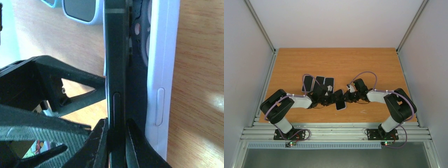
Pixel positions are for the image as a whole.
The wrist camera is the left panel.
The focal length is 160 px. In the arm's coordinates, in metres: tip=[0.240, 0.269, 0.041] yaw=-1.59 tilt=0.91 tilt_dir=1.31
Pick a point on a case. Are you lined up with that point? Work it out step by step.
Case: at (164, 48)
Where the gripper would land if lowered vertically: (116, 126)
Error right in the image ≈ 0.024 m
Error up in the image ≈ 0.048 m
Image right, in the arm's axes = (cos(yaw), sin(yaw)) = (cos(-1.59), sin(-1.59)) = (-0.019, -1.000)
Image up, in the arm's axes = (-sin(yaw), cos(yaw)) = (1.000, -0.019)
Move = error right · image right + error up · image up = 0.024 · (-0.019, -1.000) + 0.048 · (1.000, -0.019) = (0.048, -0.025) m
New position = tip + move = (0.240, 0.269) + (0.048, -0.025) = (0.288, 0.244) m
Length of the move = √(0.048² + (-0.025)²) = 0.054 m
Lined up (within 0.02 m)? 0.054 ≥ 0.02, so no
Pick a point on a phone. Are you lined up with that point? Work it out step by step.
Phone: at (116, 36)
Where the gripper would land if lowered vertically: (116, 126)
Error right in the image ≈ 0.019 m
Error up in the image ≈ 0.054 m
Image right, in the arm's axes = (cos(yaw), sin(yaw)) = (cos(-1.59), sin(-1.59)) = (-0.019, -1.000)
Image up, in the arm's axes = (-sin(yaw), cos(yaw)) = (1.000, -0.019)
Move = error right · image right + error up · image up = 0.019 · (-0.019, -1.000) + 0.054 · (1.000, -0.019) = (0.054, -0.020) m
New position = tip + move = (0.240, 0.269) + (0.054, -0.020) = (0.294, 0.249) m
Length of the move = √(0.054² + (-0.020)²) = 0.058 m
Lined up (within 0.02 m)? 0.058 ≥ 0.02, so no
